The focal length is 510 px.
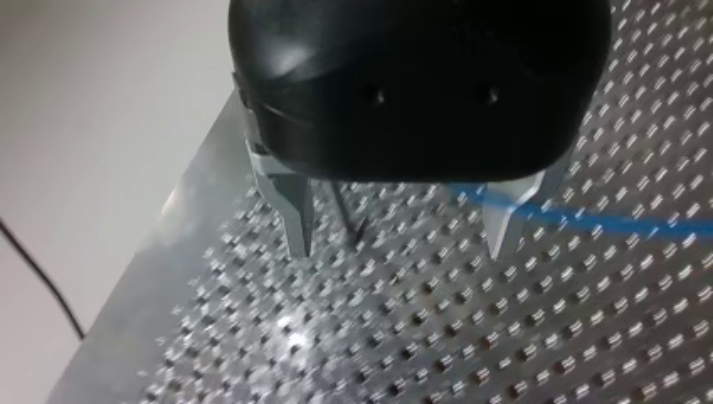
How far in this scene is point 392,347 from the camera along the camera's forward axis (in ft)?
0.949

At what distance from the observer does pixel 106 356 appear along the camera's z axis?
1.025 ft

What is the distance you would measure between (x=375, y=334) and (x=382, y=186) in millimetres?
100

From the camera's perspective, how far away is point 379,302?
303 mm

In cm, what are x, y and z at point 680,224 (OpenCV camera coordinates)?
(18.5, 0.7, 29.7)

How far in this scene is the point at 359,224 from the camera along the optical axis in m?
0.329

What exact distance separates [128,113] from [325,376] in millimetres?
513

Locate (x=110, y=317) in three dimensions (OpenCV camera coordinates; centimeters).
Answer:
(-15.8, 6.6, 32.4)

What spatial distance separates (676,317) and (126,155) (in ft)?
1.906

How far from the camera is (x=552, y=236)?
0.306 metres

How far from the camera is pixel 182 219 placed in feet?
1.153

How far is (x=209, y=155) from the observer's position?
14.80 inches

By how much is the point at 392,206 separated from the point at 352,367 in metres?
0.105

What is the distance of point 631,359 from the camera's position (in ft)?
0.881

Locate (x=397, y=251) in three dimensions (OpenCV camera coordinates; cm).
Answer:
(2.3, 2.4, 31.7)

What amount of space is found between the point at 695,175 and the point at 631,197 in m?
0.041

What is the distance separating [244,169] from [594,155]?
23.5 cm

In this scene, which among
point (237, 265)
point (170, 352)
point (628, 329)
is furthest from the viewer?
point (237, 265)

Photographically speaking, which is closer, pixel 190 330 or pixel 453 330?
pixel 453 330

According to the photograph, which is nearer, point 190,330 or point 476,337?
point 476,337

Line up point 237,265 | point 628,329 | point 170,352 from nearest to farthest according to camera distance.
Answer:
1. point 628,329
2. point 170,352
3. point 237,265

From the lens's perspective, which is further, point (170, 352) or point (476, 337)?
point (170, 352)

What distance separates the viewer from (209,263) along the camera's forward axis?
0.332m
